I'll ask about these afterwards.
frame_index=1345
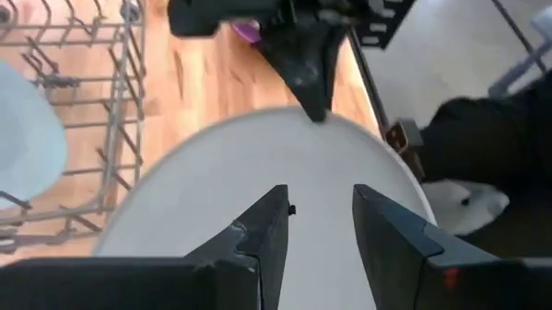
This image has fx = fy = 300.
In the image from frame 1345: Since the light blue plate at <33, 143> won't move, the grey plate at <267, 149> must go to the left in the image to meet it.
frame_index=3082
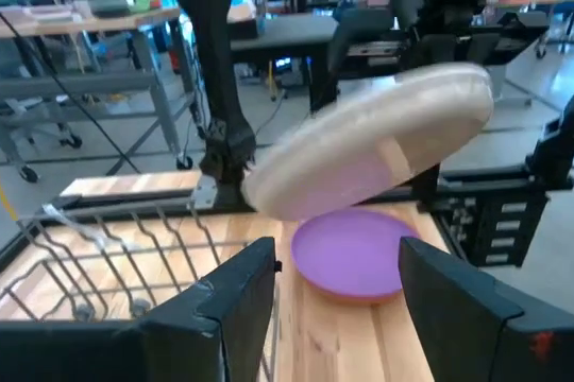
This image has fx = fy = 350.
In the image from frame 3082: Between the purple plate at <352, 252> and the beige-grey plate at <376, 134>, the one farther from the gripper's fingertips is the purple plate.
